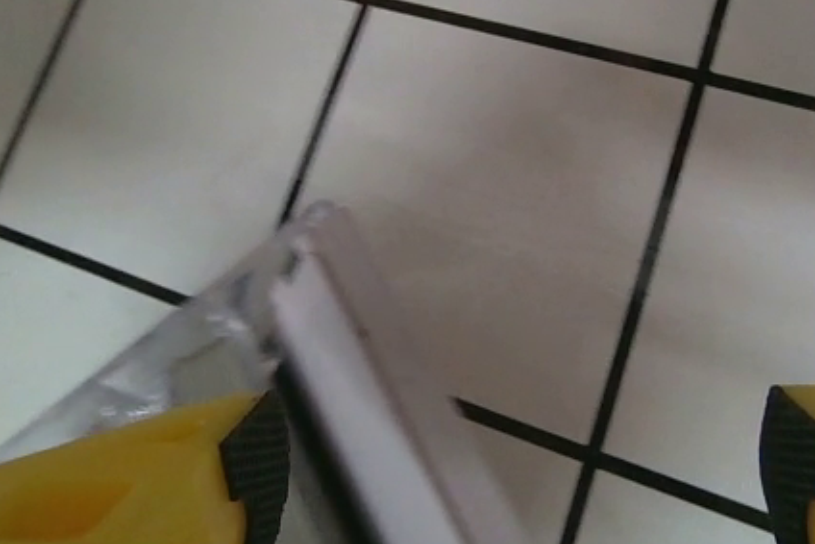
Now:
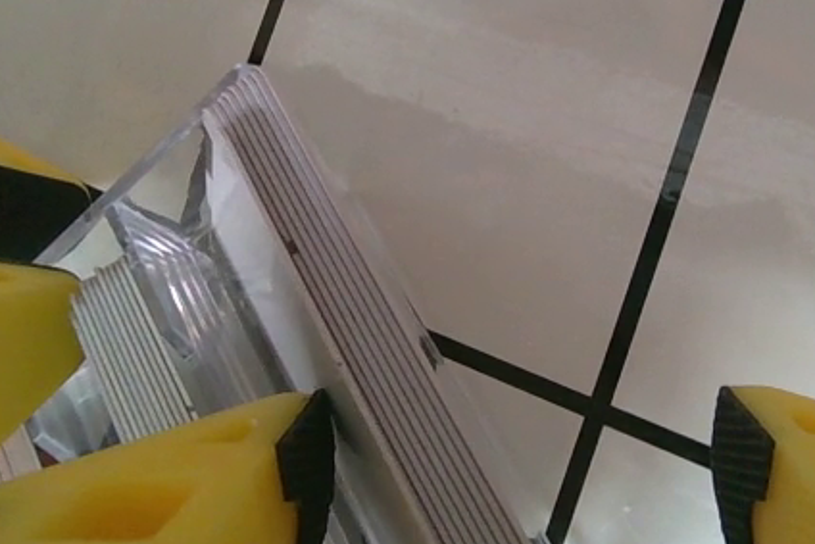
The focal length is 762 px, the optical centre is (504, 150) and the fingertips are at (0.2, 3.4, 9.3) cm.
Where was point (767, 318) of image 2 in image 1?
[724, 377]
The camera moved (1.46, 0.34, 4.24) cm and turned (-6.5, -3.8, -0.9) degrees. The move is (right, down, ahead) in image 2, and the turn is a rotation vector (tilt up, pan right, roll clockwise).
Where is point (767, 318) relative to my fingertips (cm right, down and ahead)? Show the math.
Match in image 1: (724, 377)
Lens distortion: small
Without the rotation = (724, 377) rotated by (6.5, 3.8, 0.9) degrees = (770, 293)
Parallax in y = 293 - 318 = -25 px
Pixels from centre = 293 - 150 = 143 px
Depth = (focal length × move down - pixels from centre × move ahead) / parallax = (762 × 0.34 - 143 × 4.24) / (-25) = (259.08 - 606.32) / (-25) = -347.24 / (-25) = 13.9 cm
Right of the camera = (x - centre x) × depth / focal length = (767 - 504) × 13.9 / 762 = 4.8 cm
Down from the camera = (y - centre y) × depth / focal length = (318 - 150) × 13.9 / 762 = 3.1 cm
From the fingertips = (right, down, depth) - fingertips = (4.8, 3.1, 13.9) - (0.2, 3.4, 9.3) = (4.6, -0.3, 4.6) cm
Between the fingers? no
